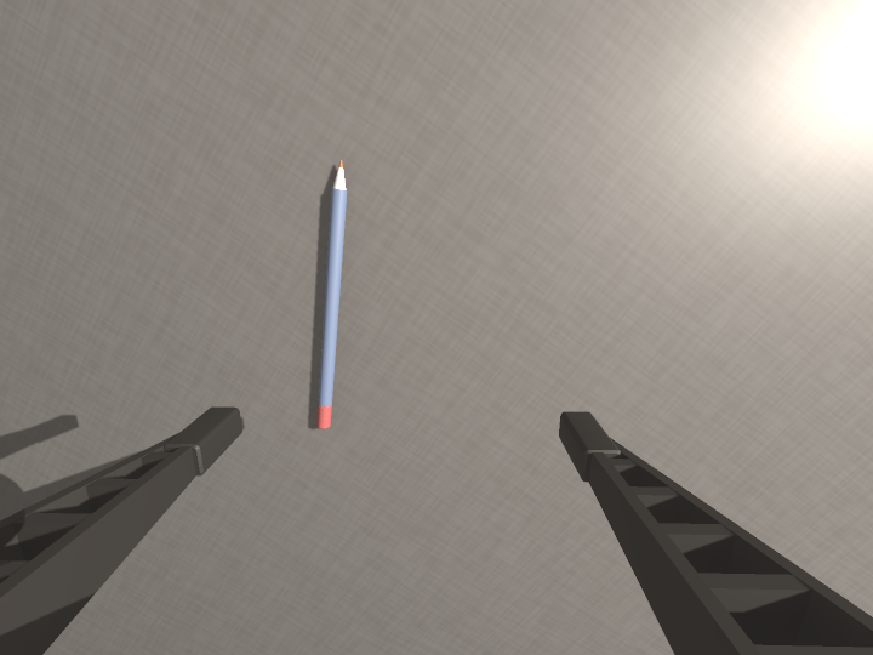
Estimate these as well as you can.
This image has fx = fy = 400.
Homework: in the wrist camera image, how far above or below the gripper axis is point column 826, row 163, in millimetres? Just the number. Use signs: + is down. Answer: -74
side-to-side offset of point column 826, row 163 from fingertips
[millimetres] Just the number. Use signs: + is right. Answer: +189
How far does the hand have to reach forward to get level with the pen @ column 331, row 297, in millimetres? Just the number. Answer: 114
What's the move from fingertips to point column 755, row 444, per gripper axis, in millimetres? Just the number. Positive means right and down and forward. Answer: +185, +73, +112
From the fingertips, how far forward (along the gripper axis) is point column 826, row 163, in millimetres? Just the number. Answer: 113
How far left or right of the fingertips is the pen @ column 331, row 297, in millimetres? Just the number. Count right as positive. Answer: -47
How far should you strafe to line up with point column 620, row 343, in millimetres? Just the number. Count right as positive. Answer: +105
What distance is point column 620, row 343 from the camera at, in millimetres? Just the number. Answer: 214
